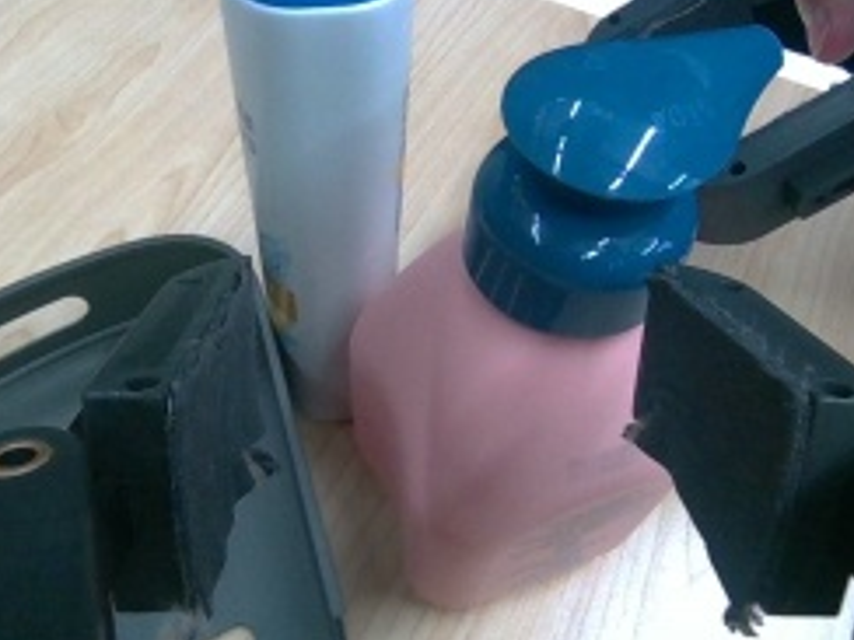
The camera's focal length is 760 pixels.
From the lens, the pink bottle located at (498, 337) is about 0.137 metres away.
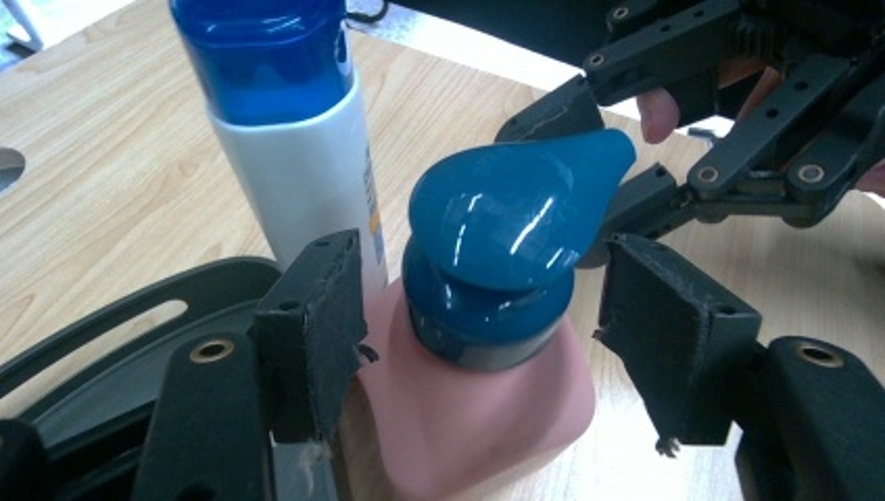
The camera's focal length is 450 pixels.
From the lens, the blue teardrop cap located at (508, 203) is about 0.082 metres away.
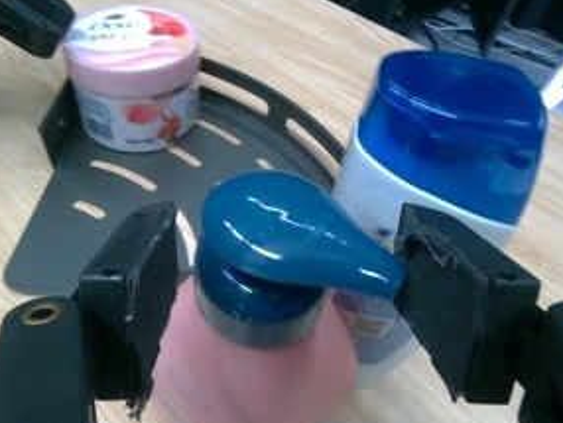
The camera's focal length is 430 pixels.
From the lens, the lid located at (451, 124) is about 0.101 metres away.
